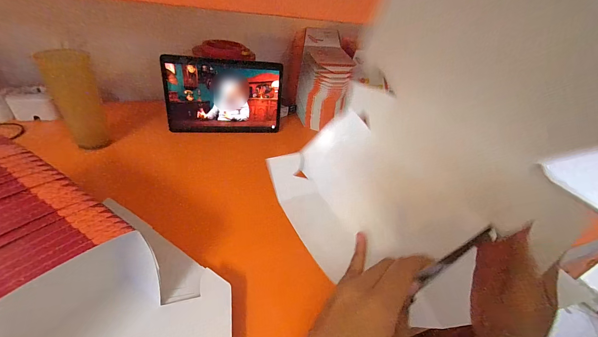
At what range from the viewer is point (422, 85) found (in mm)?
686

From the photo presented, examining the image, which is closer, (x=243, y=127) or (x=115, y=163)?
(x=115, y=163)

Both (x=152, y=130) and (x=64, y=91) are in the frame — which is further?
(x=152, y=130)

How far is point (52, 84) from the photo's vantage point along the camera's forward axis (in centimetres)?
48.5

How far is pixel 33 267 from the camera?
193 mm

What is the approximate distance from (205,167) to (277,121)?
8.19 inches

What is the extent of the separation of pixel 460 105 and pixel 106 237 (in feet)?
2.252

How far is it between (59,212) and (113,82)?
0.557 metres

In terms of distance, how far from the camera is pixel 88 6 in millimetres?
577

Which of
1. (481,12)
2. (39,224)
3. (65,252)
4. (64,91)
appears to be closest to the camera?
(65,252)

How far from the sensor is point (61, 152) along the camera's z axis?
1.642 feet

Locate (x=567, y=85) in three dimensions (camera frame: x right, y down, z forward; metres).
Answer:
(0.389, -0.120, 0.387)

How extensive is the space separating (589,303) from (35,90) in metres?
2.191

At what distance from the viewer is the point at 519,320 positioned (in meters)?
0.222

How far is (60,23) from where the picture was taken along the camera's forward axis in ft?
1.845

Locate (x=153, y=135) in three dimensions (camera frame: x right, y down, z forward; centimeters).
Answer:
(-33.5, -7.6, 61.5)

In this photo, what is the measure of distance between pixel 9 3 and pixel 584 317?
220.5 centimetres

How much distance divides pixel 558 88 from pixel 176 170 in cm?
71.4

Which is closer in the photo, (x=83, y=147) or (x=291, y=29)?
(x=83, y=147)

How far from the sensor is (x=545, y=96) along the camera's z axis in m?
0.422

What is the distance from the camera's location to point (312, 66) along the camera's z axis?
65.9cm

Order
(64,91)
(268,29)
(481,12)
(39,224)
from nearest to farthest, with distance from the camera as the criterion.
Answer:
(39,224)
(64,91)
(481,12)
(268,29)

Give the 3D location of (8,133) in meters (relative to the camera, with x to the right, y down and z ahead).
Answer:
(-0.571, -0.069, 0.525)
